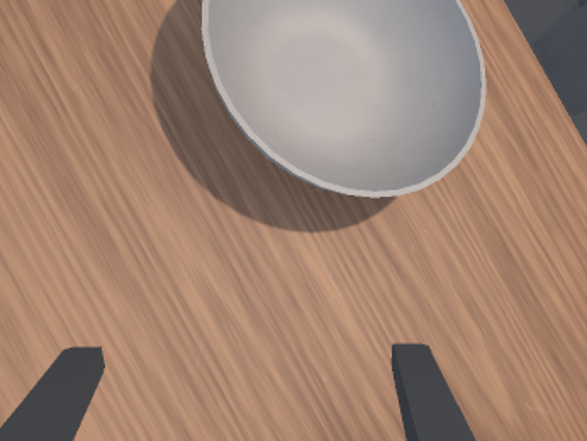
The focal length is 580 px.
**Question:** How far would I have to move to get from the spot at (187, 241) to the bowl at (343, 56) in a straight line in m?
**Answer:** 0.142 metres.

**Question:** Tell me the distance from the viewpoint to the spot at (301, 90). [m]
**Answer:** 0.323 metres.

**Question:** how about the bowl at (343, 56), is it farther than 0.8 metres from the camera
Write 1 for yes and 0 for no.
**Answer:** 0

